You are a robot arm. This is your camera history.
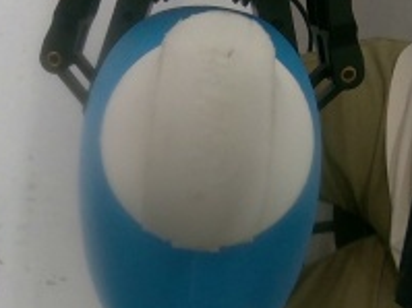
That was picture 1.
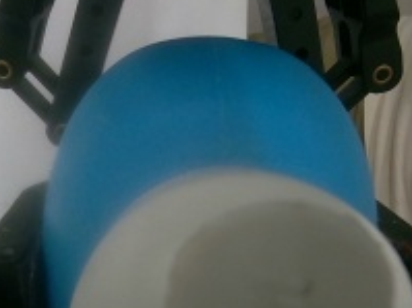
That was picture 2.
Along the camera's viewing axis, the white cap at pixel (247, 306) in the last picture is 5.7cm out.
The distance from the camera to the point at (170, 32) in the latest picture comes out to 32.9cm.
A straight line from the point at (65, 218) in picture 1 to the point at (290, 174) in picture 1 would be 28.4cm long.
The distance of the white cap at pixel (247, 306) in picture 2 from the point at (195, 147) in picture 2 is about 2.4cm.
